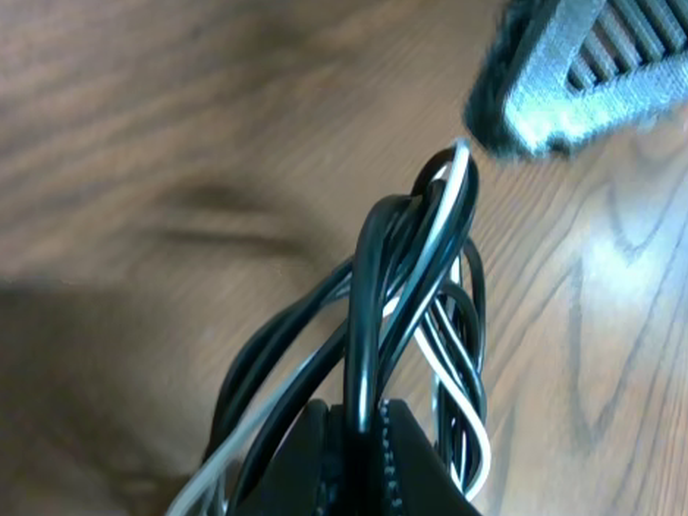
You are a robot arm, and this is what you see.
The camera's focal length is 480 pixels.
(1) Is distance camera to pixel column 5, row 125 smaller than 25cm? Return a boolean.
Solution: true
